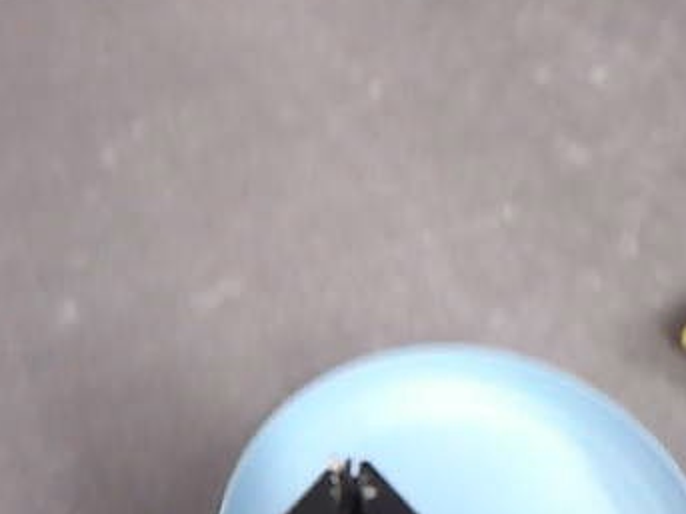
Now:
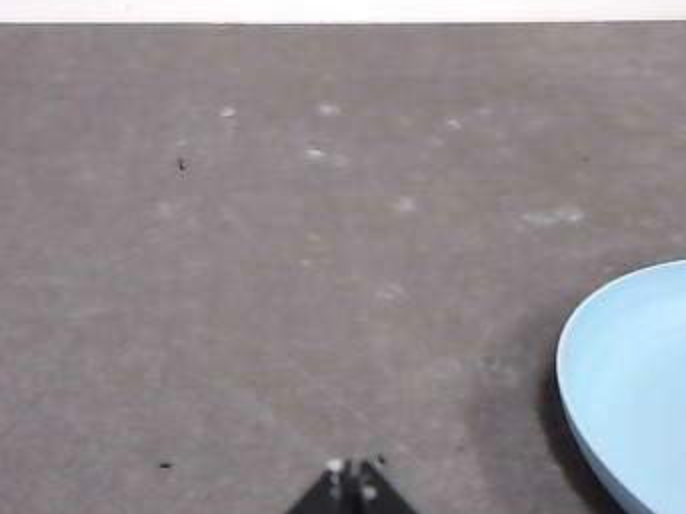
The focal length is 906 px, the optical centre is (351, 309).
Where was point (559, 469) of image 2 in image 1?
out of view
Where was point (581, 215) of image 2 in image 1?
[243, 283]
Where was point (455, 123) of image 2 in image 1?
[109, 155]
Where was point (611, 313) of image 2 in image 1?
[264, 461]
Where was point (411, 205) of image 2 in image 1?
[73, 310]
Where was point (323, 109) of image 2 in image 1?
out of view
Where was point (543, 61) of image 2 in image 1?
[194, 24]
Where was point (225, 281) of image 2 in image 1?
out of view
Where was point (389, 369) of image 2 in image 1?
out of view
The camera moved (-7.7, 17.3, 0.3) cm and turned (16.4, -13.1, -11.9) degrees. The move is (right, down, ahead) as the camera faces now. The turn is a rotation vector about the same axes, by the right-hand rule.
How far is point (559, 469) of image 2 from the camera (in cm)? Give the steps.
Match in image 1: out of view, so can't triangulate
Depth ~ 30.9 cm
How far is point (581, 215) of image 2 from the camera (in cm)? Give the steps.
Match in image 1: (243, 283)
Lens distortion: small
Corrected for the turn = (243, 283) rotated by (-16.4, 13.1, 11.9) degrees = (431, 546)
Shift in y = 546 - 215 = 331 px
Pixels from centre = 546 - 309 = 237 px
Depth = (focal length * move down - pixels from centre * move ahead) / shift = (906 * 17.3 - 237 * 0.3) / 331 = (15673.8 - 71.1) / 331 = 15602.7 / 331 = 47.1 cm
